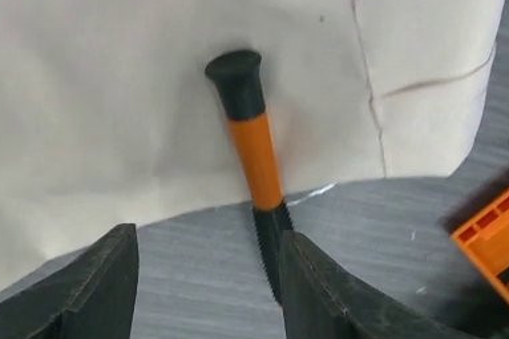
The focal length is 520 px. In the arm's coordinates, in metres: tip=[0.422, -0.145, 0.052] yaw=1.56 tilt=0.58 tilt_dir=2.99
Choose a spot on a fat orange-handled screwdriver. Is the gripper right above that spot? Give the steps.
Fat orange-handled screwdriver: pixel (235, 71)
Where the gripper would land: (201, 205)
Offset right in the picture ≈ 0.006 m
Offset up in the picture ≈ 0.047 m
Picture right, in the arm's axes = (cos(yaw), sin(yaw)) = (cos(1.56), sin(1.56)) = (0.011, 1.000)
Picture up, in the arm's axes = (-sin(yaw), cos(yaw)) = (-1.000, 0.011)
Move = offset right × picture right + offset up × picture up = 0.006 × (0.011, 1.000) + 0.047 × (-1.000, 0.011) = (-0.047, 0.007) m
Goal = tip + move = (0.422, -0.145) + (-0.047, 0.007) = (0.375, -0.138) m
Length of the move = √((-0.047)² + 0.007²) = 0.048 m
Lined up (within 0.02 m)? 0.048 ≥ 0.02, so no
